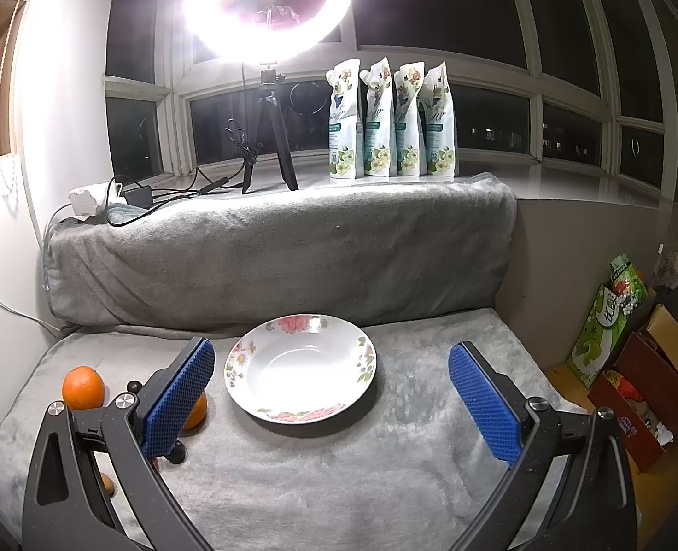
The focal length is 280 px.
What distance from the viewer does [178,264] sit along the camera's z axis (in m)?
0.337

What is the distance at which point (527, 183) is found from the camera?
1.551 ft

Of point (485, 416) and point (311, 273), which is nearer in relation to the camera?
point (485, 416)

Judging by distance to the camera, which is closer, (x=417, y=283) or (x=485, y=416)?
(x=485, y=416)

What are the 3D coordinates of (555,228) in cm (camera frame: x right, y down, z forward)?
(37.4, -7.4, 38.0)

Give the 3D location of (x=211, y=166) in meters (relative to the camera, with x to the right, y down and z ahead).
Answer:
(-0.516, -0.437, 1.004)

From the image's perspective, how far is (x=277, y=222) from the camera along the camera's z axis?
0.334 m

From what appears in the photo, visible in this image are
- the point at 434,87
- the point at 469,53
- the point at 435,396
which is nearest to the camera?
the point at 435,396

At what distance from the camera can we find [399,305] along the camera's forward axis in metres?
0.399

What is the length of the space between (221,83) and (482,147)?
1.119 m

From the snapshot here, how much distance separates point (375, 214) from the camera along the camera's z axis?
0.342 metres

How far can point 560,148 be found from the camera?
1.021m

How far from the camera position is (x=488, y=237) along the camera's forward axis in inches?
14.21

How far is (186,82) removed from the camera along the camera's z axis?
2.594 feet

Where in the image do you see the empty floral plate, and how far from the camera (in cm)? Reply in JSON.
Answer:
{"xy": [301, 367], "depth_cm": 33.9}

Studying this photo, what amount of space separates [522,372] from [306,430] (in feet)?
0.877

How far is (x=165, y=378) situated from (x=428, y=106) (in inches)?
22.75

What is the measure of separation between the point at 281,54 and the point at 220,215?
269 millimetres
